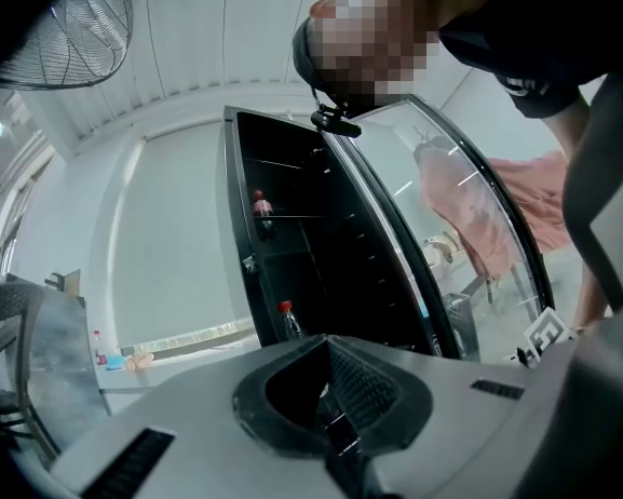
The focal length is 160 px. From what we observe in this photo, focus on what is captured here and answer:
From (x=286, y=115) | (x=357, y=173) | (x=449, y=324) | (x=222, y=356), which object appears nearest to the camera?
(x=449, y=324)

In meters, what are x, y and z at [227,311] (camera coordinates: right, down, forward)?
(-0.536, 0.391, 0.946)

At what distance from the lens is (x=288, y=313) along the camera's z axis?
36.3cm

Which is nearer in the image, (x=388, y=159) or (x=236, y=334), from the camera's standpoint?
(x=388, y=159)

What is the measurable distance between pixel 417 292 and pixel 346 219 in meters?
0.300

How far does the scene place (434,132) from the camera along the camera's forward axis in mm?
477

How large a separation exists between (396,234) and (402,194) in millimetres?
204

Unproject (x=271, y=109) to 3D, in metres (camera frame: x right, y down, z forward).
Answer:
(-0.553, -1.842, 1.754)

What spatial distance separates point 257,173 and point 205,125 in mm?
2043

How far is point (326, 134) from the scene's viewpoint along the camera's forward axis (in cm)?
55.0

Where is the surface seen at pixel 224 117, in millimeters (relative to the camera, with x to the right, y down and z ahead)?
(-240, -355, 343)

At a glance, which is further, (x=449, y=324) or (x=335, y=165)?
(x=335, y=165)

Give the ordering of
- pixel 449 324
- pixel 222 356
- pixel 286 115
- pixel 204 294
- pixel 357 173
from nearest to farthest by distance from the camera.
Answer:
pixel 449 324 < pixel 357 173 < pixel 222 356 < pixel 204 294 < pixel 286 115

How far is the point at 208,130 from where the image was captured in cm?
153.8

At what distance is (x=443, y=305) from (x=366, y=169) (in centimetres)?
46.3

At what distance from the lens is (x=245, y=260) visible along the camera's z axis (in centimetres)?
21.6

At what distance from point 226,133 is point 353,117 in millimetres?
485

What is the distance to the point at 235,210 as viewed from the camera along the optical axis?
24.5 cm

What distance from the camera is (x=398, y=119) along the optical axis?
50.2cm

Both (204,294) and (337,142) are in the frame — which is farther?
(204,294)

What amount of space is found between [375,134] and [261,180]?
0.460 meters

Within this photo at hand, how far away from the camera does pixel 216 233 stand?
3.715 feet

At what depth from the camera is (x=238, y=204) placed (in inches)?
9.87
